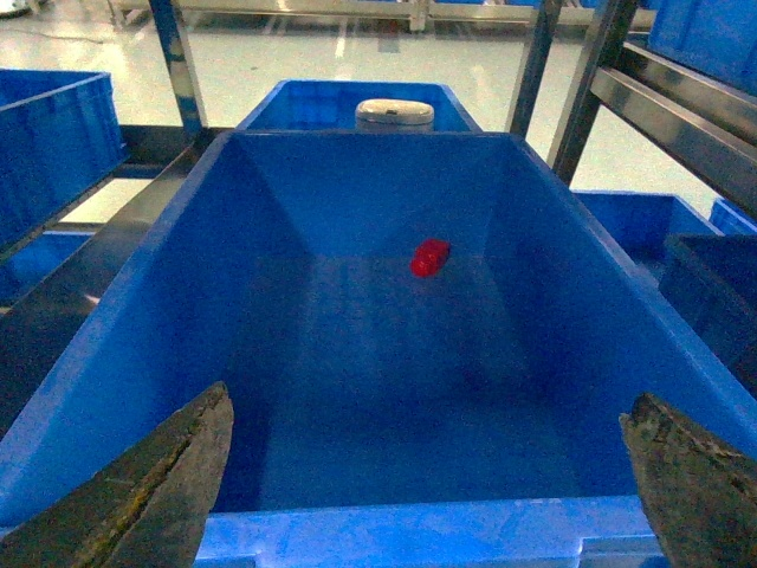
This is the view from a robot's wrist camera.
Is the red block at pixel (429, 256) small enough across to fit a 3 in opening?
yes

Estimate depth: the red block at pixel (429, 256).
about 61.7 cm

